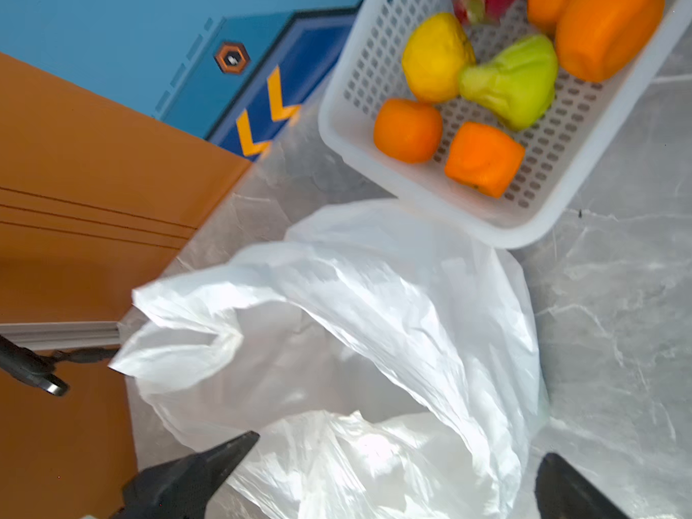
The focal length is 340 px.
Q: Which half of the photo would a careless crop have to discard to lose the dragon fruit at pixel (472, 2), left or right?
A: right
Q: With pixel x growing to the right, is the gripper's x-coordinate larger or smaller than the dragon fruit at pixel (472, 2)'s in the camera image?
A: smaller
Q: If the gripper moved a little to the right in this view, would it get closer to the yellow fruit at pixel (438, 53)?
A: yes
